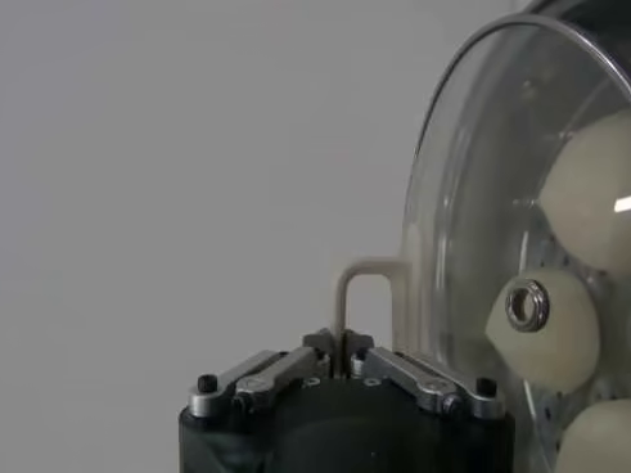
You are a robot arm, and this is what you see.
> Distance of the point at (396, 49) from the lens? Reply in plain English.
The depth is 0.637 meters.
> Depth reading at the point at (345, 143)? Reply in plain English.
Maybe 0.610 meters.
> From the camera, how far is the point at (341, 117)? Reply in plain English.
Maybe 0.615 meters.
